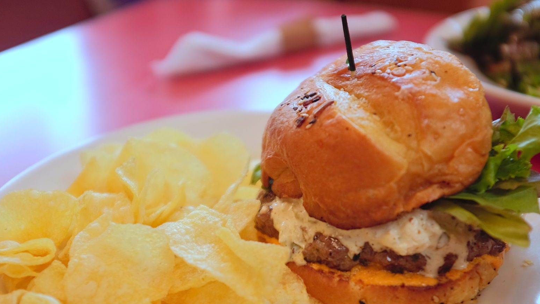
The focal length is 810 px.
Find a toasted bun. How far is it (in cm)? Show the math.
Location: (379, 135)
Edges: (263, 173), (484, 99)
Apparent span = √((484 − 263)² + (173 − 99)²) = 233 px
Physical span ≈ 9.4 cm
Depth = focal length × physical span ÷ apparent span = 810 × 9.4 ÷ 233 = 32.7 cm
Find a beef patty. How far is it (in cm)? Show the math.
Location: (368, 255)
Edges: (257, 228), (500, 251)
Apparent span = √((500 − 257)² + (251 − 228)²) = 244 px
Physical span ≈ 10.4 cm
Depth = focal length × physical span ÷ apparent span = 810 × 10.4 ÷ 244 = 34.5 cm
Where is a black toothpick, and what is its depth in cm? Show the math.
Location: (348, 45)
Edges: (343, 15), (353, 74)
Apparent span = √((353 − 343)² + (74 − 15)²) = 60 px
Physical span ≈ 2.6 cm
Depth = focal length × physical span ÷ apparent span = 810 × 2.6 ÷ 60 = 35.1 cm
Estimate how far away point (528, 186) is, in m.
0.33
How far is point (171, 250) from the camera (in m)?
0.34
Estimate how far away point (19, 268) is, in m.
0.34
